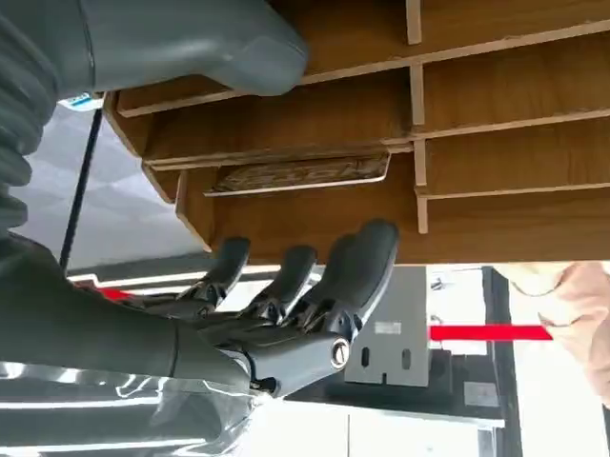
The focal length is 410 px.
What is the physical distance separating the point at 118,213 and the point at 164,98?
9.338ft

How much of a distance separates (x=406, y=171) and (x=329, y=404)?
949 millimetres

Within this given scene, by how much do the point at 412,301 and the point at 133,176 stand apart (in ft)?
5.787

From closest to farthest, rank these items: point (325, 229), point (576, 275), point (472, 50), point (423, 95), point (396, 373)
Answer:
point (472, 50), point (423, 95), point (325, 229), point (576, 275), point (396, 373)

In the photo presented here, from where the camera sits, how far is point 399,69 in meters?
0.147

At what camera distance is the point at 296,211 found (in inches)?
7.60

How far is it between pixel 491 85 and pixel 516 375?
3.395 meters

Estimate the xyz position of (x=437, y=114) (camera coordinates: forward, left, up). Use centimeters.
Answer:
(13.1, -4.2, 3.6)

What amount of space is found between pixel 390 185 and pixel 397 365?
2.976ft

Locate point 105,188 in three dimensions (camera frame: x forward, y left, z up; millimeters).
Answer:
(2348, 1141, 226)

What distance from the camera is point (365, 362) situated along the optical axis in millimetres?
1027

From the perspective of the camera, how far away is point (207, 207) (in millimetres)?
195

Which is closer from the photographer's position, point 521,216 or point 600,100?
point 600,100

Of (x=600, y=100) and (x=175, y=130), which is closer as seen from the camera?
(x=600, y=100)

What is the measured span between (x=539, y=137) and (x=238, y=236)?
13.0cm

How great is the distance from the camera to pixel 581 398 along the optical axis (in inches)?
108.88

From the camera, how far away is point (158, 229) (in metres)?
3.081

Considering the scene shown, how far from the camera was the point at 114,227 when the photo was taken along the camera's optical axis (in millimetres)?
2938

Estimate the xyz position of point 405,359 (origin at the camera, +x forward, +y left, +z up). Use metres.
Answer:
(0.998, -0.244, -0.319)

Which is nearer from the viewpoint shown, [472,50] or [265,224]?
[472,50]

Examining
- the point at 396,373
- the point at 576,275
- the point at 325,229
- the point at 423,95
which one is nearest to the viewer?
the point at 423,95

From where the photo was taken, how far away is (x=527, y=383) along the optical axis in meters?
2.936

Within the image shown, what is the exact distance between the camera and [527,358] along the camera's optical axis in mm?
2988
